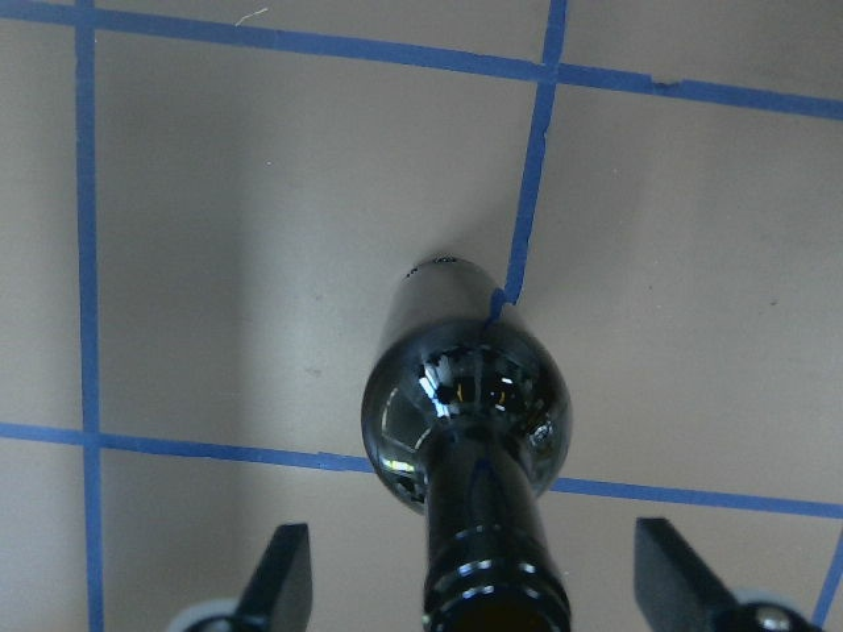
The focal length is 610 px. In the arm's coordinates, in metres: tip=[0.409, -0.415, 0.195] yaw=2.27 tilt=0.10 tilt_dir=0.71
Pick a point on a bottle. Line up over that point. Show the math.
Bottle: pixel (468, 396)
Where the gripper would land: (444, 341)
Offset right in the image ≈ 0.002 m
Offset up in the image ≈ 0.027 m (measured parallel to the ground, though from here the point appears below the landing spot)
Image right, in the arm's axes = (cos(yaw), sin(yaw)) = (cos(2.27), sin(2.27)) = (-0.644, 0.765)
Image up, in the arm's axes = (-sin(yaw), cos(yaw)) = (-0.765, -0.644)
Move = offset right × image right + offset up × image up = 0.002 × (-0.644, 0.765) + 0.027 × (-0.765, -0.644) = (-0.022, -0.016) m
New position = tip + move = (0.409, -0.415) + (-0.022, -0.016) = (0.387, -0.431) m
Distance to move = √((-0.022)² + (-0.016)²) = 0.027 m
Lined up already (within 0.02 m)? 0.027 ≥ 0.02, so no
